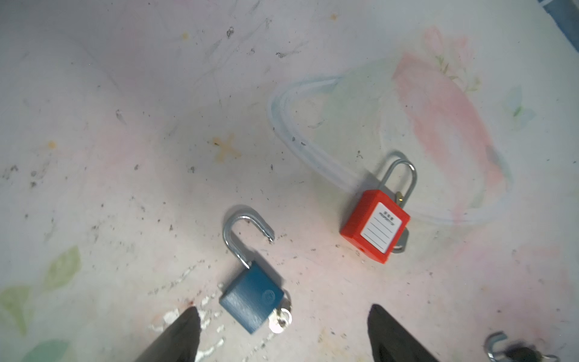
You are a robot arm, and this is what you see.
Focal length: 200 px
> Ranking the objects by how close they appear to the image's bottom edge, closest first, does the red padlock near (372, 229) rank above the blue padlock near (252, 296)?
No
> If the arm on the image's left takes whichever of the two is further left, which does it take, the blue padlock near (252, 296) or the red padlock near (372, 229)?
The blue padlock
> Which direction, left or right, in the image should the blue padlock near (252, 296) be carried to place it onto the red padlock near (372, 229)?
Right
